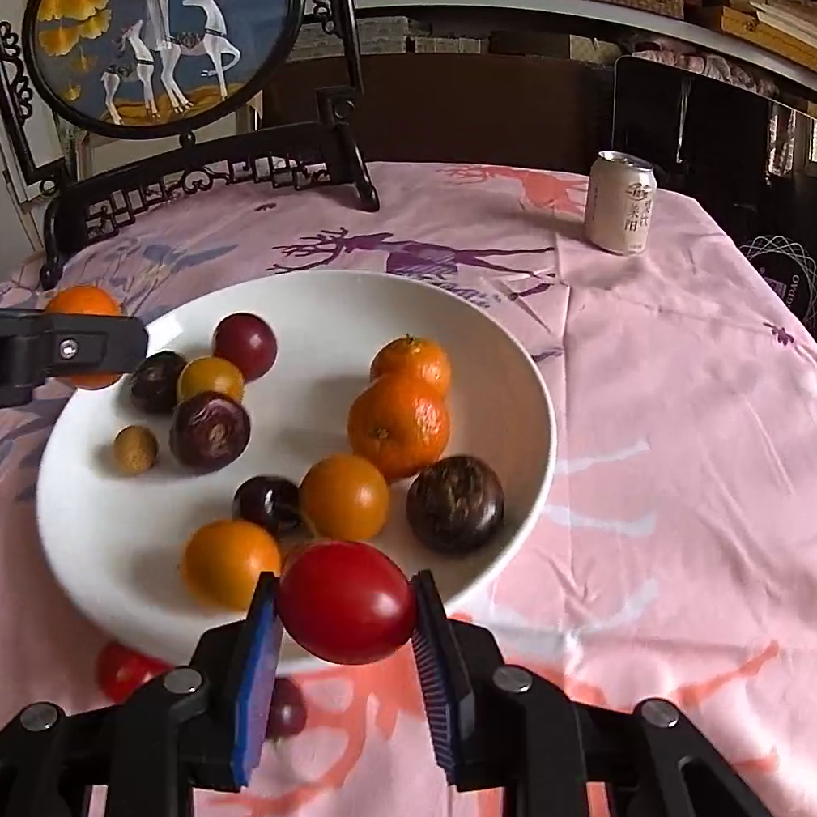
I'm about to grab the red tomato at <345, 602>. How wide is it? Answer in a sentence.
It's about 3.1 centimetres across.
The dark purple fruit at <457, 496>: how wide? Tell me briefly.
Close to 3.8 centimetres.
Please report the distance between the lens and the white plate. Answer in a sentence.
The white plate sits about 22.1 centimetres away.
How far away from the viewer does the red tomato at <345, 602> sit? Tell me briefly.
Estimated at 10.4 centimetres.
